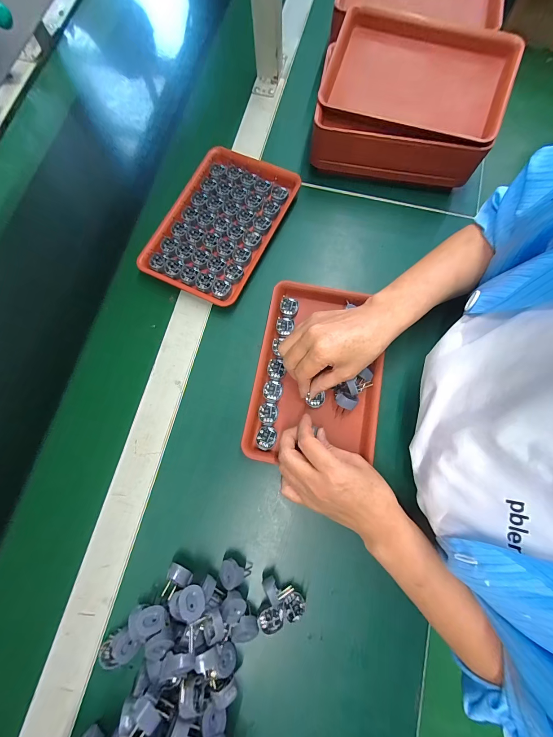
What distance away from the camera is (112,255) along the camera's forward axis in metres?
1.004

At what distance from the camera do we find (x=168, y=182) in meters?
1.058

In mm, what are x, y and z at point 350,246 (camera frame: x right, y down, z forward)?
(112, -185, 436)

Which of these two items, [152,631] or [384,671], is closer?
[152,631]

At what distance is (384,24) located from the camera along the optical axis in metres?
0.402

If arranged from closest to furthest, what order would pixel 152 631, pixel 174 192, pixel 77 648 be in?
pixel 152 631
pixel 77 648
pixel 174 192

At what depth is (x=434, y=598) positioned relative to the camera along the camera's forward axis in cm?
27.1

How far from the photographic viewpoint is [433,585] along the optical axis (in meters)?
0.271

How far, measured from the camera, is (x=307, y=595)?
0.328 m

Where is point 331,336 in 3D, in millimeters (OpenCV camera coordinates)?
(56, -33, 297)

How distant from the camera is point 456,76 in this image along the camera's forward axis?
0.402 m

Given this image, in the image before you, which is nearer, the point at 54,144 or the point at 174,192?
the point at 54,144

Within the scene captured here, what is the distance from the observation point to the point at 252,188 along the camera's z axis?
0.441 meters

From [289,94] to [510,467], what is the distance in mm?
684

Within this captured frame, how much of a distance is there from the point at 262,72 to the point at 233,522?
2.326 feet

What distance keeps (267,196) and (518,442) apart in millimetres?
431

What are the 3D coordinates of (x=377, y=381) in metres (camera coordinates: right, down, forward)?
(0.129, 0.016, 0.367)

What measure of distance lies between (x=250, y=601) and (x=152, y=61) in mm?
1803

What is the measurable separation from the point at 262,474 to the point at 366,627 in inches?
7.97

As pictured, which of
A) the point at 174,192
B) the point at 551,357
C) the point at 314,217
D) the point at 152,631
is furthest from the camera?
the point at 174,192

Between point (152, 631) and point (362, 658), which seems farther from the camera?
point (362, 658)

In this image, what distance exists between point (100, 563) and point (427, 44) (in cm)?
80.0

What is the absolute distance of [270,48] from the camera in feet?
1.495
